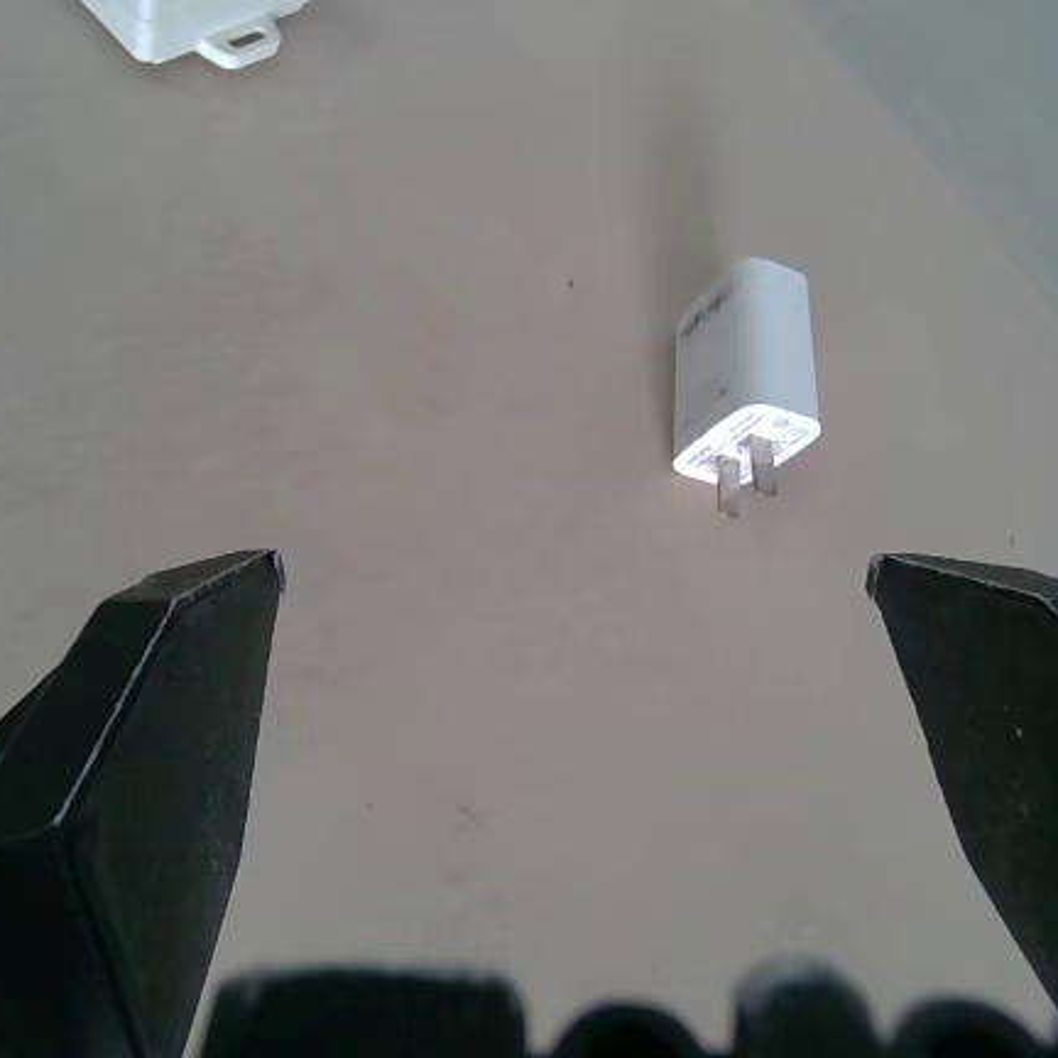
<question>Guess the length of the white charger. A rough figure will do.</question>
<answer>close to 63 mm</answer>
